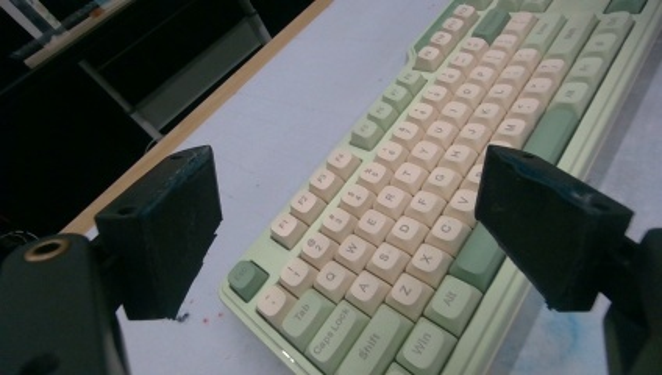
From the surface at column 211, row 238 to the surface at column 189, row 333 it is 7 inches.
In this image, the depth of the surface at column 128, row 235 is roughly 3 inches.
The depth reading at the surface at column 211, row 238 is 4 inches.
